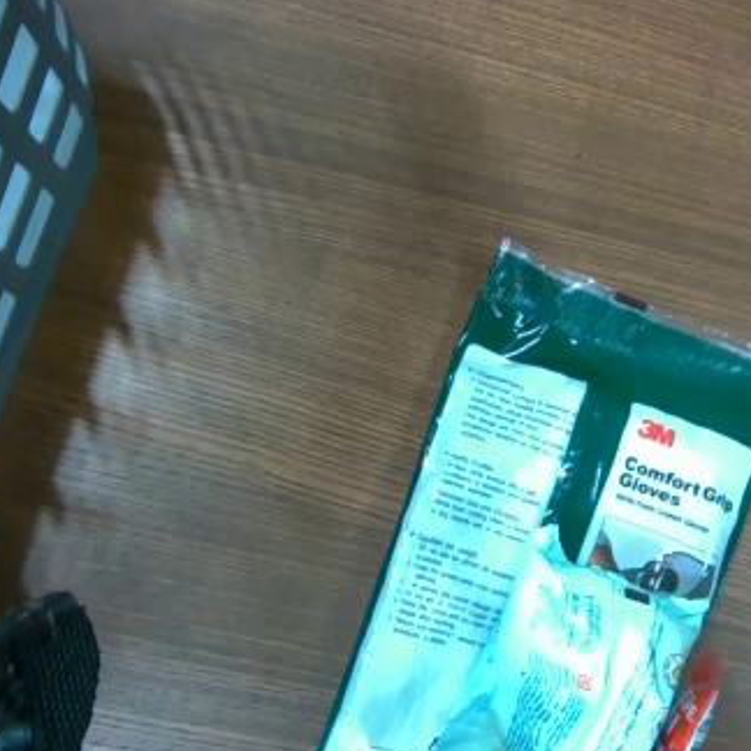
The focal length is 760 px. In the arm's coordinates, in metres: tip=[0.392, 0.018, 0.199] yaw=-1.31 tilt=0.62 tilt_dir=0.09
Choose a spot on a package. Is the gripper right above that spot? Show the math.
Package: at (596, 439)
Where the gripper would land: (421, 530)
Offset right in the picture ≈ 0.068 m
Offset up in the picture ≈ 0.036 m
Picture right, in the arm's axes = (cos(yaw), sin(yaw)) = (cos(-1.31), sin(-1.31)) = (0.258, -0.966)
Picture up, in the arm's axes = (-sin(yaw), cos(yaw)) = (0.966, 0.258)
Move = offset right * picture right + offset up * picture up = 0.068 * (0.258, -0.966) + 0.036 * (0.966, 0.258) = (0.052, -0.056) m
Goal = tip + move = (0.392, 0.018) + (0.052, -0.056) = (0.444, -0.038) m
Distance to move = sqrt(0.052^2 + (-0.056)^2) = 0.076 m
Lined up (within 0.02 m)? 0.076 >= 0.02, so no
